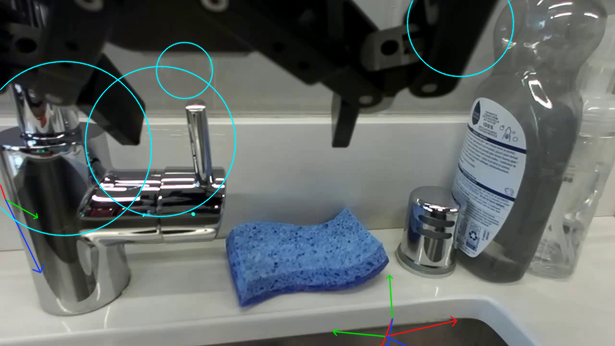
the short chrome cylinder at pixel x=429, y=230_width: 3.5 centimetres.
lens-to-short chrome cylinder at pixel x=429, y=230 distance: 25.9 centimetres.
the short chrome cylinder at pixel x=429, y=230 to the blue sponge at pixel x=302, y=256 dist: 9.6 centimetres.
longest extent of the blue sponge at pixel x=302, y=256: 10.9 centimetres.
